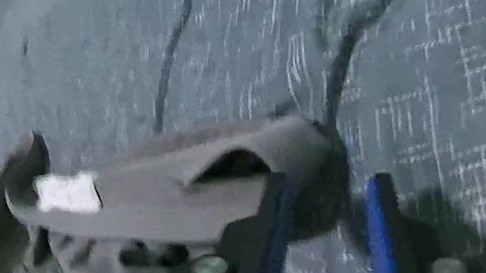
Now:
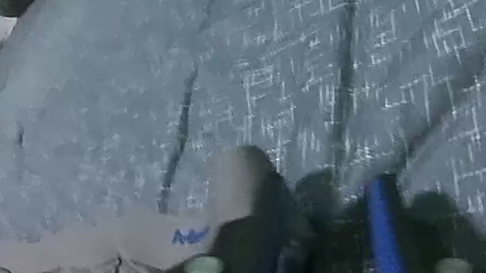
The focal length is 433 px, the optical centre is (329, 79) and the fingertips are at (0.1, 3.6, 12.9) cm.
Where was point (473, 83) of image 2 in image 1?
out of view
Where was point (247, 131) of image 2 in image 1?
out of view
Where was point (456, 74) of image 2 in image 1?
out of view
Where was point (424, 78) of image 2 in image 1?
out of view
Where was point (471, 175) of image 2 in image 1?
[440, 13]
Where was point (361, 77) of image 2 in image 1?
out of view
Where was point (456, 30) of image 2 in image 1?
out of view
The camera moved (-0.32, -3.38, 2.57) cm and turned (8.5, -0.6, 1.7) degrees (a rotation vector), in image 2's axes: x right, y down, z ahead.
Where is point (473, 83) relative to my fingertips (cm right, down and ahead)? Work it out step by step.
Match in image 1: out of view, so can't triangulate
Estimated depth ≈ 15.1 cm
Right of the camera ≈ 5.2 cm
Down from the camera ≈ 0.1 cm
Offset = (right, down, depth) - fingertips = (5.2, 0.1, 15.1) - (0.1, 3.6, 12.9) = (5.1, -3.5, 2.2) cm
Is that point where the fingertips would close? no
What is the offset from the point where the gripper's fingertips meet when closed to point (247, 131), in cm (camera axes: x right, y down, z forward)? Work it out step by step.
Match in image 1: out of view, so can't triangulate
Estimated depth ≈ 20.8 cm
Right of the camera = (x - centre x) * depth / focal length = (247 - 329) * 20.8 / 433 = -3.9 cm
Down from the camera = (y - centre y) * depth / focal length = (131 - 79) * 20.8 / 433 = 2.5 cm
Offset = (right, down, depth) - fingertips = (-3.9, 2.5, 20.8) - (0.1, 3.6, 12.9) = (-4.0, -1.1, 7.9) cm
Is that point where the fingertips would close? no
